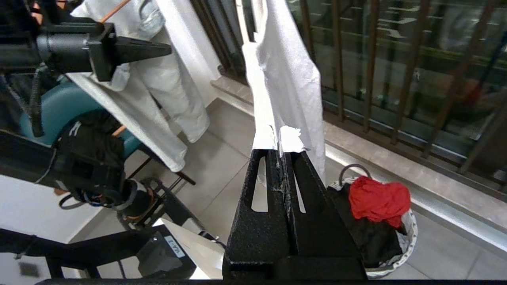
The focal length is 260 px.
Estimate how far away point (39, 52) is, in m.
0.332
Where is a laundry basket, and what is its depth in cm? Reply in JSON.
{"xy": [375, 273], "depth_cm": 80.3}
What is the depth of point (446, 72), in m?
0.733
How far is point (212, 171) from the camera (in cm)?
174.2
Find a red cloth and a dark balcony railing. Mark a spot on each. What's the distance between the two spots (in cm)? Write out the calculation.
Red cloth: pixel (379, 200), depth: about 91.5 cm
Dark balcony railing: pixel (409, 54), depth: about 76.9 cm
Offset across the image: about 47.0 cm
Depth offset = 91.5 - 76.9 = 14.6 cm
Total distance = sqrt(offset across the image^2 + depth offset^2) = sqrt(47.0^2 + 14.6^2) = 49.2 cm
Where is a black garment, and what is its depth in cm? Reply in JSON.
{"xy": [374, 234], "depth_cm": 90.1}
